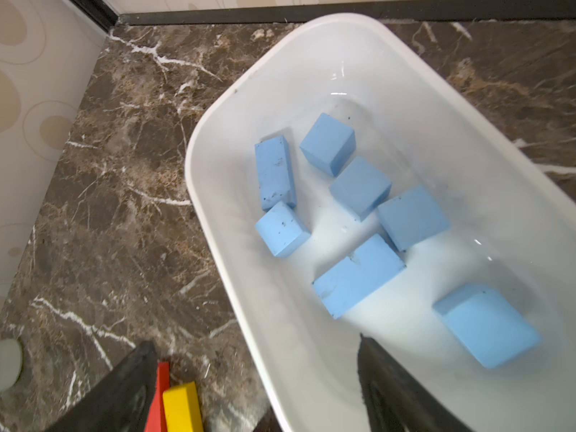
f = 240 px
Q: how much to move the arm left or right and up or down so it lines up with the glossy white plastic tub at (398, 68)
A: right 85 millimetres and up 96 millimetres
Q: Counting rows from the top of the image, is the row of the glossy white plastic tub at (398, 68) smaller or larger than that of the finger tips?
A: smaller
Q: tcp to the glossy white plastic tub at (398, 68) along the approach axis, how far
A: 106 millimetres
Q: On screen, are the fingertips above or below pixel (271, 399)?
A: above
